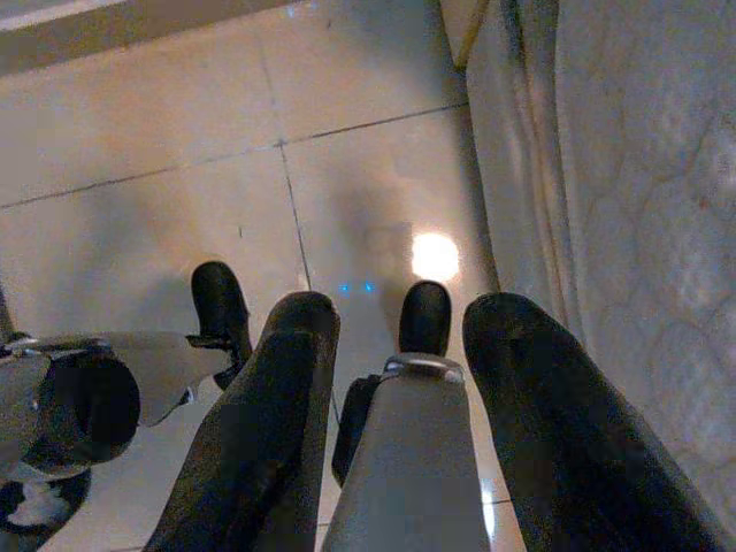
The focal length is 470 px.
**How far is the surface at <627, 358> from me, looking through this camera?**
Roughly 27.2 centimetres

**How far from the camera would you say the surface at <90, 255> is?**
Roughly 66.5 centimetres

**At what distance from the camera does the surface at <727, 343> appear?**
Roughly 18.7 centimetres

